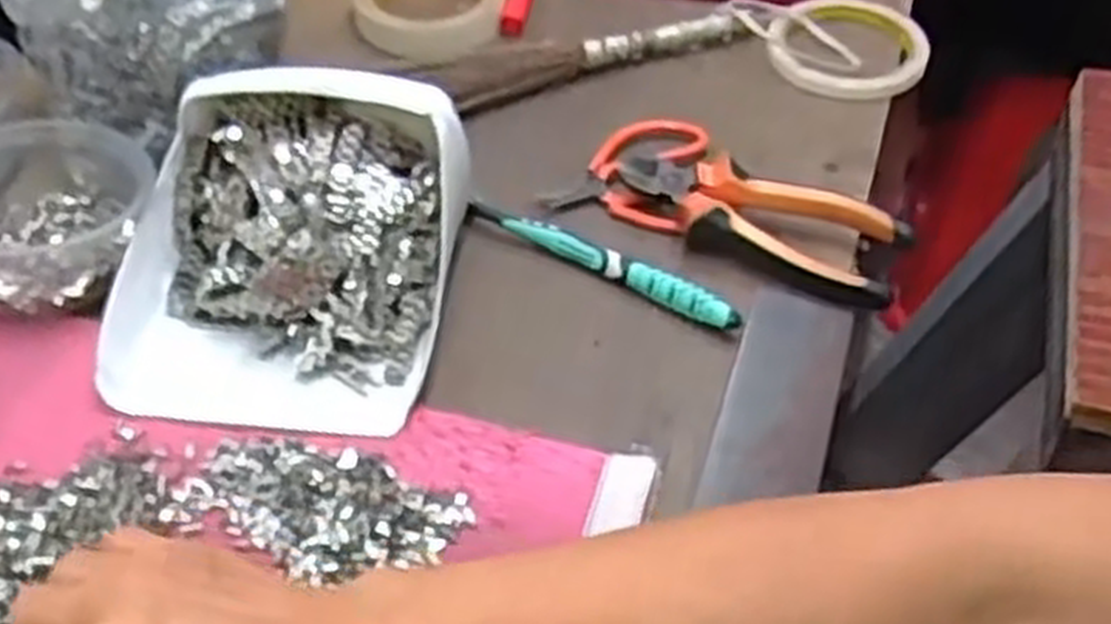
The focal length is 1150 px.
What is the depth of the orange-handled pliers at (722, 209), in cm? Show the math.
Opposite edges: (616, 170), (889, 288)
Actual size across the line of sight ≈ 15.3 cm
Size in the image = √((889 − 616)² + (288 − 170)²) = 297 px
Depth = focal length × actual size / size in the image = 1150 × 15.3 / 297 = 59.2 cm
